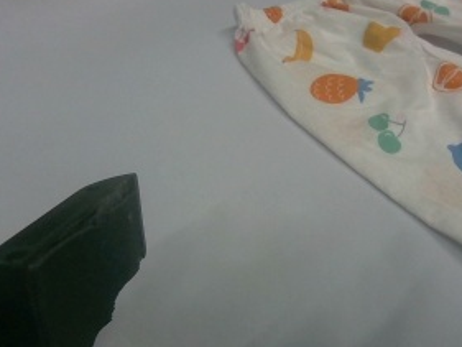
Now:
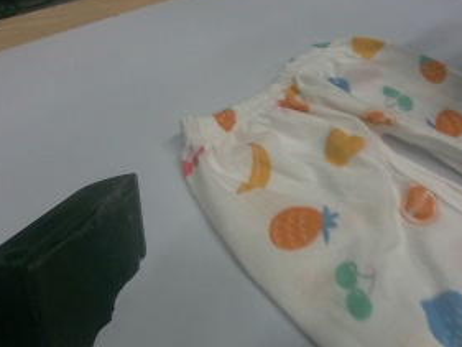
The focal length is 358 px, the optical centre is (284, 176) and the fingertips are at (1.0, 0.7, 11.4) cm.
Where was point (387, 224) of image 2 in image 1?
[418, 90]
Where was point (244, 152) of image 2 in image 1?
[289, 36]
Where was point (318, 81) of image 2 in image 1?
out of view
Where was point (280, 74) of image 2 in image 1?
out of view
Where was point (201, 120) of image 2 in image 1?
[252, 10]
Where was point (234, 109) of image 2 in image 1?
[281, 7]
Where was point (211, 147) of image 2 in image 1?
[260, 33]
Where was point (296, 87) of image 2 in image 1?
out of view
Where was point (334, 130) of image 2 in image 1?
[372, 24]
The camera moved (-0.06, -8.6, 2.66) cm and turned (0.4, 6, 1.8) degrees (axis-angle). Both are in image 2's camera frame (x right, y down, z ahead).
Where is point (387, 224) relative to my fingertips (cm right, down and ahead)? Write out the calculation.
Match in image 1: (418, 90)
Lens distortion: small
With the camera's turn undone = (418, 90) rotated by (-0.4, -6, -1.8) degrees = (374, 92)
Disparity in y = 92 - 224 = -132 px
Pixels from centre = 92 - 176 = -84 px
Depth = (focal length * move down - pixels from centre * move ahead) / disparity = (358 * (-8.6) - (-84) * 2.66) / (-132) = (-3078.8 - (-223.44)) / (-132) = -2855.36 / (-132) = 21.6 cm
Right of the camera = (x - centre x) * depth / focal length = (387 - 284) * 21.6 / 358 = 6.2 cm
Down from the camera = (y - centre y) * depth / focal length = (224 - 176) * 21.6 / 358 = 2.9 cm
Offset = (right, down, depth) - fingertips = (6.2, 2.9, 21.6) - (1.0, 0.7, 11.4) = (5.2, 2.2, 10.2) cm
Would the fingertips close on that exact spot? no
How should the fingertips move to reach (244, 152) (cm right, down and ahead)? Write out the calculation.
Match in image 1: (289, 36)
Lens distortion: small
With the camera's turn undone = (289, 36) rotated by (-0.4, -6, -1.8) degrees = (247, 39)
Disparity in y = 39 - 152 = -113 px
Pixels from centre = 39 - 176 = -137 px
Depth = (focal length * move down - pixels from centre * move ahead) / disparity = (358 * (-8.6) - (-137) * 2.66) / (-113) = (-3078.8 - (-364.42)) / (-113) = -2714.38 / (-113) = 24.0 cm
Right of the camera = (x - centre x) * depth / focal length = (244 - 284) * 24.0 / 358 = -2.7 cm
Down from the camera = (y - centre y) * depth / focal length = (152 - 176) * 24.0 / 358 = -1.6 cm
Offset = (right, down, depth) - fingertips = (-2.7, -1.6, 24.0) - (1.0, 0.7, 11.4) = (-3.7, -2.3, 12.6) cm
Would the fingertips close on that exact spot? no
